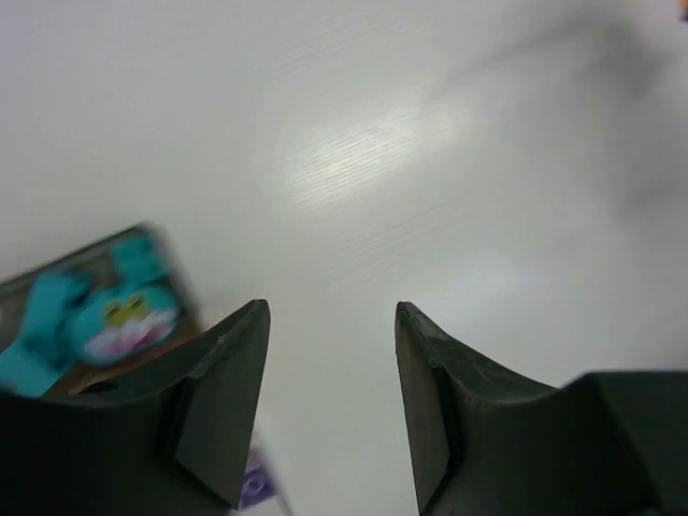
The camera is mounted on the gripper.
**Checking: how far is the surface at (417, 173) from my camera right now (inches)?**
~14.0 inches

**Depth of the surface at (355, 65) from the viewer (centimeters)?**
~33.0 centimeters

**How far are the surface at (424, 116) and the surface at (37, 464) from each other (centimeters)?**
~35.2 centimeters

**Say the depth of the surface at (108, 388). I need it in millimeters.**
~74 millimeters

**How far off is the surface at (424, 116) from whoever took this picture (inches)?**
~13.8 inches

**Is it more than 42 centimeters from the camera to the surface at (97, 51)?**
no

